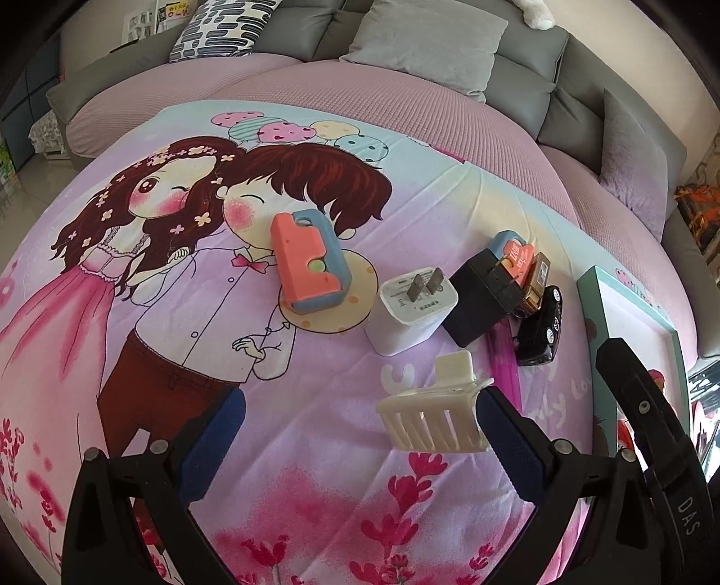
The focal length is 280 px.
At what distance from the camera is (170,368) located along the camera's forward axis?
0.417ft

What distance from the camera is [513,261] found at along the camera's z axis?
0.639ft

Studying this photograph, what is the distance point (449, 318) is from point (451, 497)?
0.11m

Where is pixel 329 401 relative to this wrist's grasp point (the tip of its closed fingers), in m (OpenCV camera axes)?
(-0.015, 0.013, 0.010)

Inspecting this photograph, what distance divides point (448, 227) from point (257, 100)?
37.1cm

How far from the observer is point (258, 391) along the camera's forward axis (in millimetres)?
134

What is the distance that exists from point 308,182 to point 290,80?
0.38 meters

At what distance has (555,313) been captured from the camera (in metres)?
0.17

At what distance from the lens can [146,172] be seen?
0.18m

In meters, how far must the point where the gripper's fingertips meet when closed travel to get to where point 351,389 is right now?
0.02

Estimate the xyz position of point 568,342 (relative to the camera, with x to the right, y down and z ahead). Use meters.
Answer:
(0.185, 0.029, 0.192)

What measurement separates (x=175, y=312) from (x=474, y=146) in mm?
446

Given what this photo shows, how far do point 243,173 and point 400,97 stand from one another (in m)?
0.37

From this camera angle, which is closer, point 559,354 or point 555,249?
point 559,354

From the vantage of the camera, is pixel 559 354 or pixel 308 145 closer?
pixel 559 354

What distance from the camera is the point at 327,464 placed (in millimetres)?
124

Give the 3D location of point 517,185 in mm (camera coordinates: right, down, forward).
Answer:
(241, -189, 339)

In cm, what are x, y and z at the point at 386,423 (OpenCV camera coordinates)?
(1.3, 5.5, 12.7)

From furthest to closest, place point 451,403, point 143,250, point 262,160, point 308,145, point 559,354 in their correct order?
point 308,145, point 262,160, point 559,354, point 143,250, point 451,403

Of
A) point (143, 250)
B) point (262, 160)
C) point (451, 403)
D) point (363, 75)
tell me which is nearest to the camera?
point (451, 403)

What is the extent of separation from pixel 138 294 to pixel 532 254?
0.31 m

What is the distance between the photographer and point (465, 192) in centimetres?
25.4

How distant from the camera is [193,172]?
193 millimetres

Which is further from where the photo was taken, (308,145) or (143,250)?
(308,145)

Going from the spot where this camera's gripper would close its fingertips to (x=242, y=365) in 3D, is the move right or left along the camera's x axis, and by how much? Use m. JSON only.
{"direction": "left", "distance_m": 0.063}

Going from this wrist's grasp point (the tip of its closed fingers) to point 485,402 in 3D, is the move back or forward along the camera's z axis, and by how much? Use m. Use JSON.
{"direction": "back", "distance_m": 0.035}

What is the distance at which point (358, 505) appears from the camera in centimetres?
11.5
